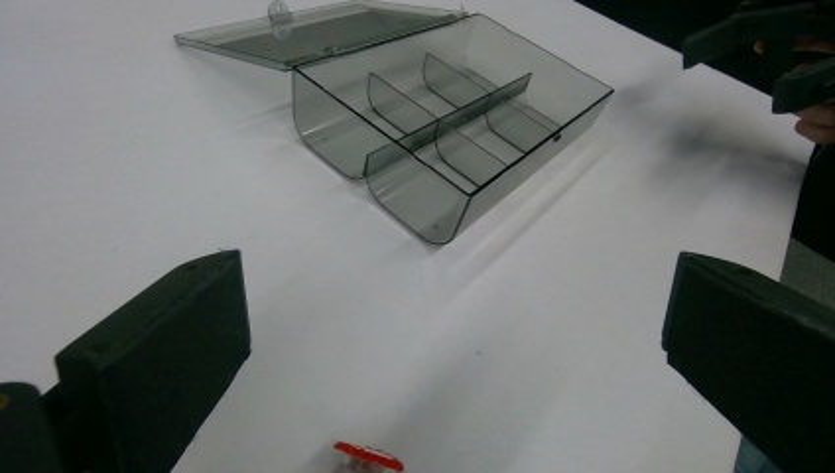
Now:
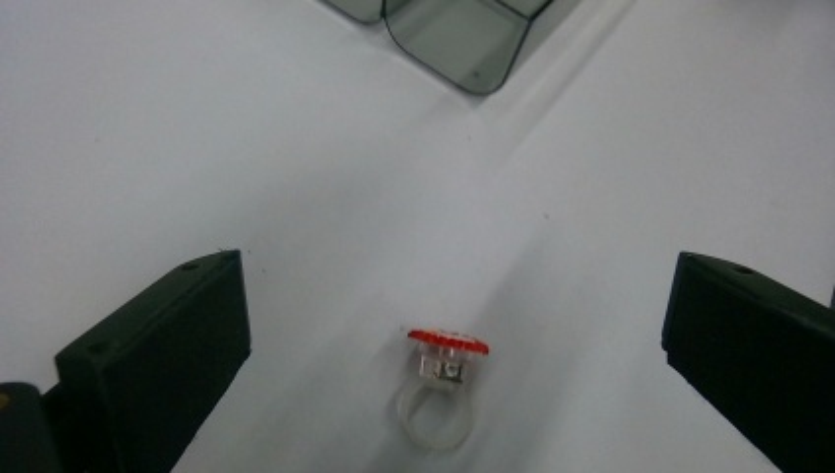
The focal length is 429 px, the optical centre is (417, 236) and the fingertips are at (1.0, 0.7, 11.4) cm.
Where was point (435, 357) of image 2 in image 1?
[356, 469]
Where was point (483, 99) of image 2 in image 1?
[439, 247]
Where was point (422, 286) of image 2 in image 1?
[358, 403]
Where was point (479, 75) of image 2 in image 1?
[438, 228]
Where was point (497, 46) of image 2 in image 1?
[449, 209]
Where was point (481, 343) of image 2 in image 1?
[399, 462]
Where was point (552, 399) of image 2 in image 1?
out of view
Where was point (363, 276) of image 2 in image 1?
[307, 388]
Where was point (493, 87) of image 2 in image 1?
[447, 239]
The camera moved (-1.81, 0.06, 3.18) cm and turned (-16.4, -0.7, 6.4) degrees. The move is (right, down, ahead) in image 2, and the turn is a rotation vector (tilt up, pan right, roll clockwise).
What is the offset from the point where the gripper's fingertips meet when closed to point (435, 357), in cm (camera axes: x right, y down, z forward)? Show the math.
Same point in image 1: (356, 469)
Lens distortion: small
Corrected for the turn = (356, 469) rotated by (16.4, 0.7, -6.4) degrees = (385, 332)
Parallax in x = 385 - 435 = -50 px
Pixels from centre = 385 - 417 = -32 px
Depth = (focal length * move right - pixels from centre * move ahead) / parallax = (429 * (-1.81) - (-32) * 3.18) / (-50) = (-776.49 - (-101.76)) / (-50) = -674.73 / (-50) = 13.5 cm
Right of the camera = (x - centre x) * depth / focal length = (435 - 417) * 13.5 / 429 = 0.6 cm
Down from the camera = (y - centre y) * depth / focal length = (357 - 236) * 13.5 / 429 = 3.8 cm
From the fingertips = (right, down, depth) - fingertips = (0.6, 3.8, 13.5) - (1.0, 0.7, 11.4) = (-0.4, 3.1, 2.1) cm
Would closing now pinch that exact spot? no
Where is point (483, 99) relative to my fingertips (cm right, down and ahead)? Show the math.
Same point in image 1: (439, 247)
Lens distortion: small
Corrected for the turn = (439, 247) rotated by (16.4, 0.7, -6.4) degrees = (439, 119)
Parallax in x = 439 - 483 = -44 px
Pixels from centre = 439 - 417 = 22 px
Depth = (focal length * move right - pixels from centre * move ahead) / parallax = (429 * (-1.81) - 22 * 3.18) / (-44) = (-776.49 - 69.96) / (-44) = -846.45 / (-44) = 19.2 cm
Right of the camera = (x - centre x) * depth / focal length = (483 - 417) * 19.2 / 429 = 3.0 cm
Down from the camera = (y - centre y) * depth / focal length = (99 - 236) * 19.2 / 429 = -6.1 cm
From the fingertips = (right, down, depth) - fingertips = (3.0, -6.1, 19.2) - (1.0, 0.7, 11.4) = (2.0, -6.8, 7.8) cm
Would closing now pinch that exact spot? no
